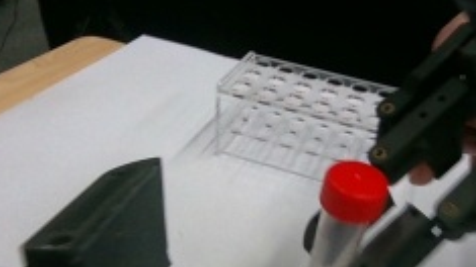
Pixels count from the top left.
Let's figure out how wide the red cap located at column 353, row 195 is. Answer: 22 mm.
